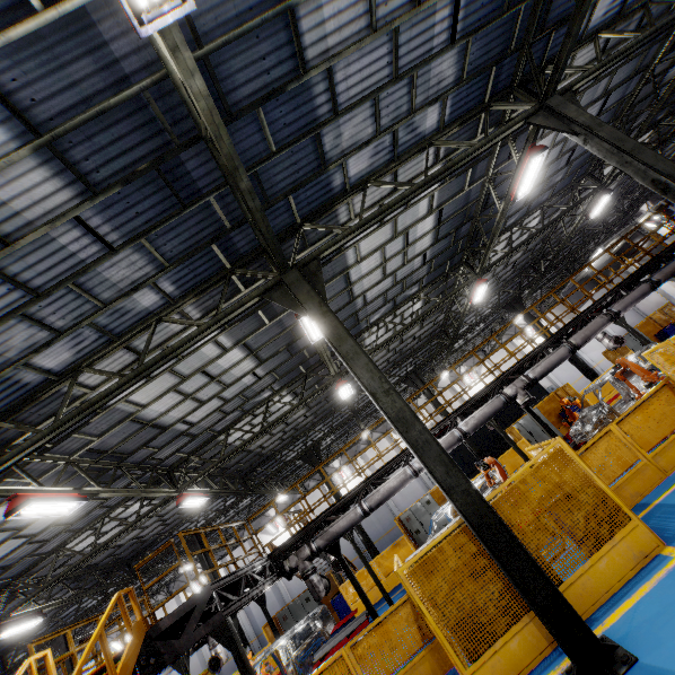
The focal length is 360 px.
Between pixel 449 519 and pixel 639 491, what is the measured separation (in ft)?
23.8

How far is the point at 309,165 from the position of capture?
24.7 feet

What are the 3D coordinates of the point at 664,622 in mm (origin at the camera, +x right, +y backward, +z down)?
(4324, -4613, 3771)

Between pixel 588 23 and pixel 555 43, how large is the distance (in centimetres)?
102

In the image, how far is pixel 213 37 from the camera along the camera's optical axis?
16.5 feet

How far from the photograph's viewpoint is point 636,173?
779cm

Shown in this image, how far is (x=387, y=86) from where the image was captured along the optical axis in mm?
7108

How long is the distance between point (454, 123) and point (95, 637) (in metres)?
13.5

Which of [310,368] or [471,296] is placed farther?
[471,296]

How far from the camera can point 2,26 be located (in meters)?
3.92

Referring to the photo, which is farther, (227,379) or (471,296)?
(471,296)

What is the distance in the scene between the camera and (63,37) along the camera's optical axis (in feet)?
13.9

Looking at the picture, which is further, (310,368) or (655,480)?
(310,368)

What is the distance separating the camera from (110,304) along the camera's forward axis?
714 cm

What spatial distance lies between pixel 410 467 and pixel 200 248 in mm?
8994

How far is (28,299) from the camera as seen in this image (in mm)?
6210

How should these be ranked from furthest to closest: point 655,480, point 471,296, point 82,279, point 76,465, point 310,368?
point 471,296 > point 310,368 > point 76,465 > point 655,480 > point 82,279

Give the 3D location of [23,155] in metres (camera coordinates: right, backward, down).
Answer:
(-3.99, -4.72, -2.31)

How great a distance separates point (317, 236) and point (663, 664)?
9339 millimetres

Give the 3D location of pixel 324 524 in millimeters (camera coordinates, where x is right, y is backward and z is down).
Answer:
(-430, -12299, 6435)

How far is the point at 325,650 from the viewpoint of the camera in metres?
14.1

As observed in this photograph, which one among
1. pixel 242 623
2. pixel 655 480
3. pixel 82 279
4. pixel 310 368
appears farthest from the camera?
pixel 242 623

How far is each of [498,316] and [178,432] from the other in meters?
26.9
